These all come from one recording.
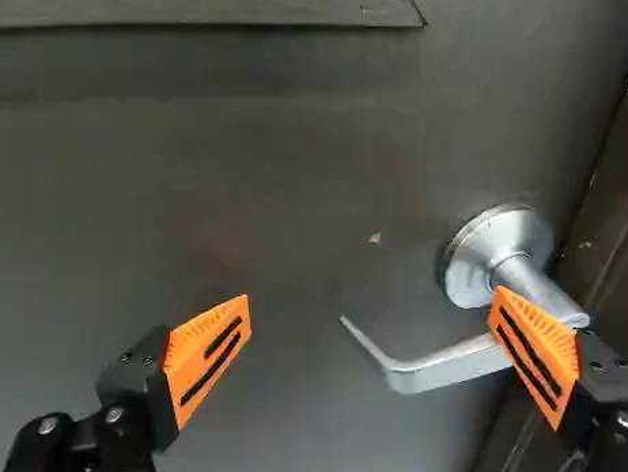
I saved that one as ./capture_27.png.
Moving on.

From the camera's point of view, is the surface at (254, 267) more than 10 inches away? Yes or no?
No.

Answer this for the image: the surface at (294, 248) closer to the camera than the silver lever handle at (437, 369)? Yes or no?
No.

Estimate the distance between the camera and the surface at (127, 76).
Around 5.4 inches.

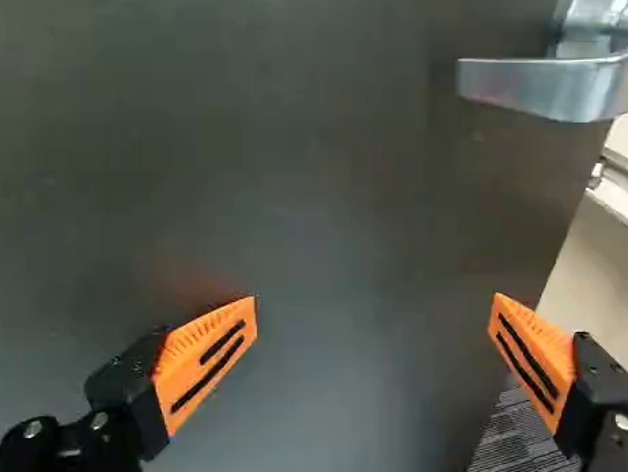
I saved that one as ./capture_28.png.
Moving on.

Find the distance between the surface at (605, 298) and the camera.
Around 29.1 inches.

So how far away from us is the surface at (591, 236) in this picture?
Around 29.5 inches.

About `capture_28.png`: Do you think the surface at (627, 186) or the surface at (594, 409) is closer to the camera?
The surface at (594, 409).

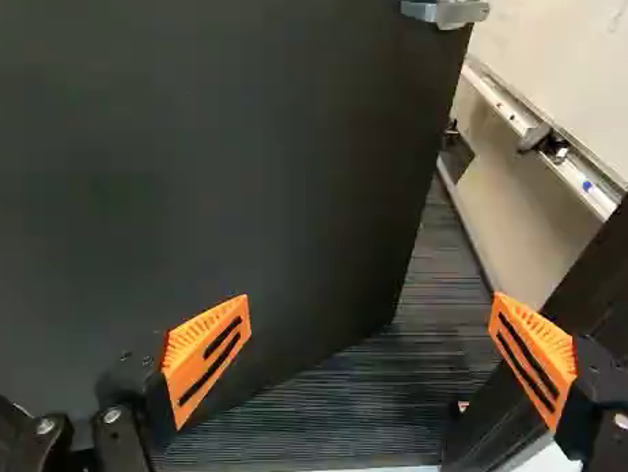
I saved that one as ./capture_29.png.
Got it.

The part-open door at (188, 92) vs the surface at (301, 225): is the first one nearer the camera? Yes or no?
Yes.

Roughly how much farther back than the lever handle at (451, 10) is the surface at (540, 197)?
Around 23.8 inches.

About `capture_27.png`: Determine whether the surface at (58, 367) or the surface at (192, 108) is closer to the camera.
The surface at (192, 108).

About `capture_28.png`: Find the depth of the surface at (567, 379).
Around 4.2 inches.

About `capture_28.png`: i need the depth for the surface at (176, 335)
Around 5.9 inches.

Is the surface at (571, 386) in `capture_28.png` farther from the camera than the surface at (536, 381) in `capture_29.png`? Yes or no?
No.

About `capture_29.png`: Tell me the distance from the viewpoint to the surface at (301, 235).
Around 26.8 inches.

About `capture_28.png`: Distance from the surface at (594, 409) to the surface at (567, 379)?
Around 0.5 inches.

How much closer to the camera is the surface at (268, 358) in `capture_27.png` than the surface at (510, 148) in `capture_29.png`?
39.6 inches.

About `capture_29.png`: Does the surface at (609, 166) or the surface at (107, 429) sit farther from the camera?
The surface at (609, 166).

